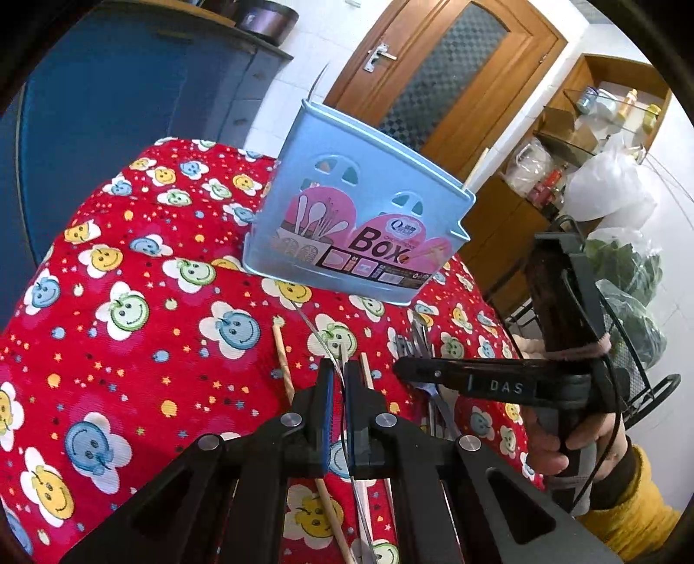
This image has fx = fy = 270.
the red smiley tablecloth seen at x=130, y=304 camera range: 129 millimeters
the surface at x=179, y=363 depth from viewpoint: 129 millimeters
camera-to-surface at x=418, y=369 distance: 195 millimeters
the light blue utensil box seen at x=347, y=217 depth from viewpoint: 189 millimeters
